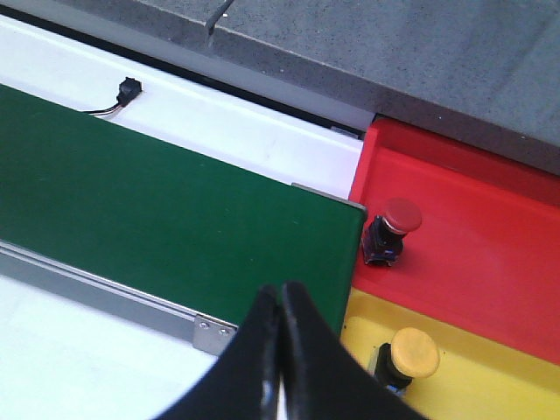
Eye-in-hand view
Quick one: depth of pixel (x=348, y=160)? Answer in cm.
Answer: roughly 54.7 cm
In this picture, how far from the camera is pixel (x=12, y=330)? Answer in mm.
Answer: roughly 361 mm
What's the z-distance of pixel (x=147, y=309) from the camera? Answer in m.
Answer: roughly 0.391 m
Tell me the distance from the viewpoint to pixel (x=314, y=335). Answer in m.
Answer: roughly 0.086 m
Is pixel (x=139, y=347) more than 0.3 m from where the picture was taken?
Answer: yes
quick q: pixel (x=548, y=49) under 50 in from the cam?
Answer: yes
